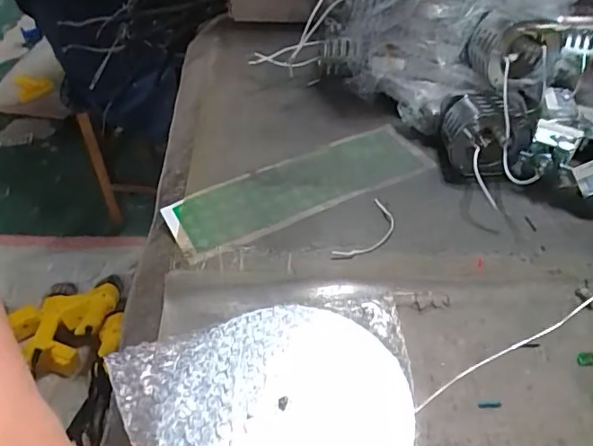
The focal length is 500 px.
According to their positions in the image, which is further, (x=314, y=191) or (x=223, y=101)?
(x=223, y=101)

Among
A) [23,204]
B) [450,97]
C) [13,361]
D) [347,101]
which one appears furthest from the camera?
[23,204]

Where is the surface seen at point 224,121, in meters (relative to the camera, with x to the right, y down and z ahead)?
(-0.063, -0.088, 0.441)

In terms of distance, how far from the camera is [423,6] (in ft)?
1.299

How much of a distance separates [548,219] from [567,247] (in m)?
0.025

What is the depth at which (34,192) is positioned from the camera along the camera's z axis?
159.5cm

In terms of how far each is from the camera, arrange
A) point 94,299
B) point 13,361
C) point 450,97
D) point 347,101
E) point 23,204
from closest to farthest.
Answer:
point 13,361, point 450,97, point 347,101, point 94,299, point 23,204

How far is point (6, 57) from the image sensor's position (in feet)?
6.543

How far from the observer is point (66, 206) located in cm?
158.5

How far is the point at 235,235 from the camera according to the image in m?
0.343

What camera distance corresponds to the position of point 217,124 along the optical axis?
0.439 metres

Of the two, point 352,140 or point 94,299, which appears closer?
point 352,140

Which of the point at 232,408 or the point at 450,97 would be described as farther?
the point at 450,97

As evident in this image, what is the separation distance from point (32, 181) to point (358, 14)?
1.488m

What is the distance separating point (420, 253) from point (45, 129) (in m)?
1.626

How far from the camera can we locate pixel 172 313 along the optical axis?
28.6cm

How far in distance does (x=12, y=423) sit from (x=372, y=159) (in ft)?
0.941

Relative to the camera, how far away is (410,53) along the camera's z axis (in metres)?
0.424

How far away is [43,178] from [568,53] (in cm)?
156.0

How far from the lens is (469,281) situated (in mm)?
315

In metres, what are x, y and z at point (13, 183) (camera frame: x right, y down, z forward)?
(-0.899, -0.124, 1.603)

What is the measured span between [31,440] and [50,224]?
1.560 metres

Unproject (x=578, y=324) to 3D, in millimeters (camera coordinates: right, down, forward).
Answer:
(162, 58, 291)
